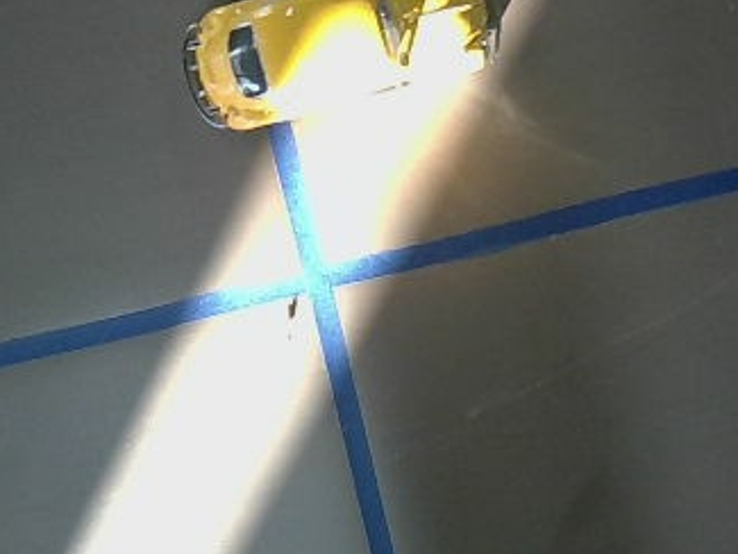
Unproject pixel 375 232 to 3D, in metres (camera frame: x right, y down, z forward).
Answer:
(0.003, -0.019, 0.447)

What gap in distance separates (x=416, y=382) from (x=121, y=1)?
0.20 metres

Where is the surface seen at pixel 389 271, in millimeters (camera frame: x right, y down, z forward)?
(9, -2, 450)

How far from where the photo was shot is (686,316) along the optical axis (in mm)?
455

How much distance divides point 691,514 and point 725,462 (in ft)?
0.09

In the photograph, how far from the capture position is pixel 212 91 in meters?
0.41

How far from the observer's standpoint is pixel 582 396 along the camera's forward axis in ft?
1.51

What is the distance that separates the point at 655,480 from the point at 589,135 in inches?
6.18

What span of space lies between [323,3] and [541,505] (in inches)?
9.28

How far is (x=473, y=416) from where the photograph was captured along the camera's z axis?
1.510 ft

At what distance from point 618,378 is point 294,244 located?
0.15 metres

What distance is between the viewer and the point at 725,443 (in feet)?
1.52

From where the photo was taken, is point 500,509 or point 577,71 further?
point 500,509

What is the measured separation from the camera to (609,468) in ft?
1.53

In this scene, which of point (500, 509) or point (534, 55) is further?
point (500, 509)

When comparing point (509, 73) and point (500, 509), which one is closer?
point (509, 73)

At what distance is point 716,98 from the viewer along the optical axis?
1.447 ft

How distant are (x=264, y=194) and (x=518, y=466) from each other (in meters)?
0.16

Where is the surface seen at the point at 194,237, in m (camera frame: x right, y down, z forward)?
(-0.074, -0.017, 0.446)

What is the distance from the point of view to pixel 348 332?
17.85 inches

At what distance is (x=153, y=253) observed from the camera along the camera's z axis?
447 mm
